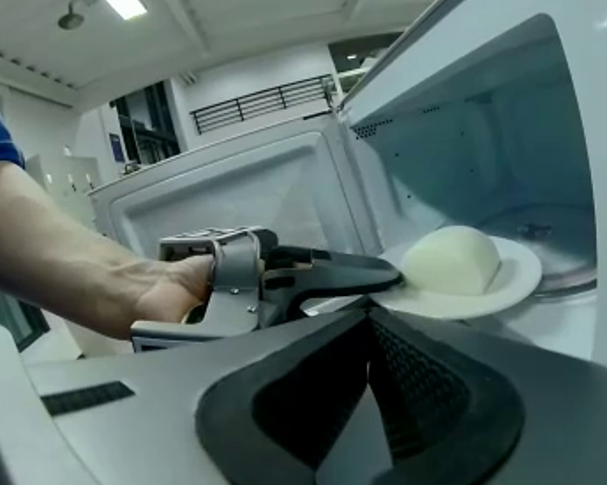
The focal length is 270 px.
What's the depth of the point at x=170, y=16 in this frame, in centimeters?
201.9 centimeters
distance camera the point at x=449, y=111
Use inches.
12.0 inches
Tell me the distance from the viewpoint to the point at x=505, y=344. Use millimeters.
66 millimeters
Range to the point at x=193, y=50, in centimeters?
272.0 centimeters
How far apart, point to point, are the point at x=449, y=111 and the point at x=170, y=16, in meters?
3.074 meters
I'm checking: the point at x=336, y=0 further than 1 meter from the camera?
Yes
